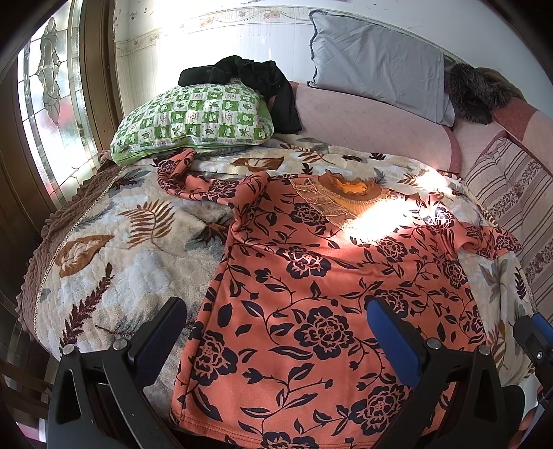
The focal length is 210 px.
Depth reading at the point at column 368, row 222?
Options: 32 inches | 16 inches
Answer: 16 inches
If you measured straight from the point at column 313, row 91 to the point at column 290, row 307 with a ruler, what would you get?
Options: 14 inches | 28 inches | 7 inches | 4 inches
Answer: 28 inches
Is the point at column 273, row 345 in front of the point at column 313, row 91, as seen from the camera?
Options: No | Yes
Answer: Yes
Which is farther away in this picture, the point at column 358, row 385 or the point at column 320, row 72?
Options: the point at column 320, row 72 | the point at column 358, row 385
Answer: the point at column 320, row 72
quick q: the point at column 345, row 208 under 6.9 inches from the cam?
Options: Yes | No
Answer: No
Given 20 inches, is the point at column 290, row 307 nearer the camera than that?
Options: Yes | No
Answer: Yes
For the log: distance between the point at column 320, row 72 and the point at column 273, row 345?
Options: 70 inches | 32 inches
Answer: 32 inches
